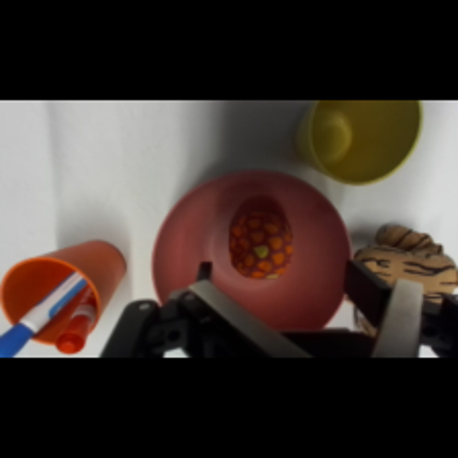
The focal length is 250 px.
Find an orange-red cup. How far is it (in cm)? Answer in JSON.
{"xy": [103, 262], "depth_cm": 22.8}
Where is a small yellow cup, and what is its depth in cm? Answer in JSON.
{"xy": [362, 138], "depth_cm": 22.8}
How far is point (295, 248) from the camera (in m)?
0.270
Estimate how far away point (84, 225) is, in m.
0.264
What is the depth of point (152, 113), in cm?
23.9
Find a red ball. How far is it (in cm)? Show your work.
Location: (260, 240)
Opposite edges: (260, 211), (260, 277)
Apparent span = 277 - 211 = 66 px
Real span ≈ 6.1 cm
Distance = focal length × real span / apparent span = 250 × 6.1 / 66 = 23.1 cm
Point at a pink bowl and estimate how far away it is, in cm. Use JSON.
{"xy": [189, 246], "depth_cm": 25.2}
